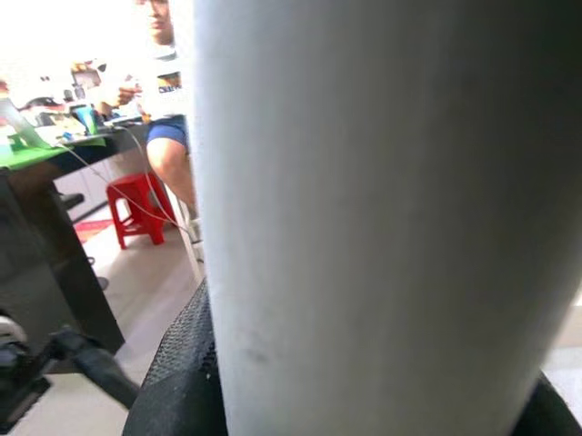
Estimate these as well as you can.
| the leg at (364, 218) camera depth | 45 mm. |
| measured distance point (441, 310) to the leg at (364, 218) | 17 mm. |
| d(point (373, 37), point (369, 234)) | 22 mm. |
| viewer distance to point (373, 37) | 38 mm. |
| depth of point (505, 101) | 39 mm. |
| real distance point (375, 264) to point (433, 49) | 26 mm. |
